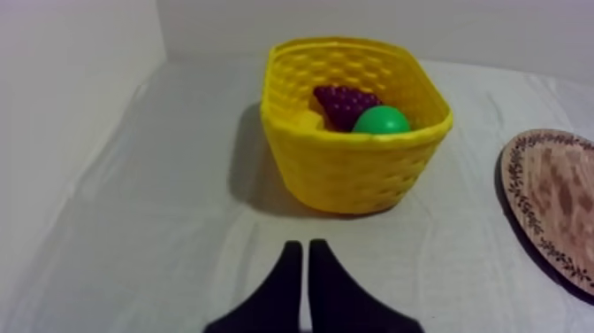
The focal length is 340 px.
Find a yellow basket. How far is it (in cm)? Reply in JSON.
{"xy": [354, 177], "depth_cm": 32.0}
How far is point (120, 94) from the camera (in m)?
0.526
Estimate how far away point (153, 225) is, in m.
0.364
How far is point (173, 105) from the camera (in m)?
0.551
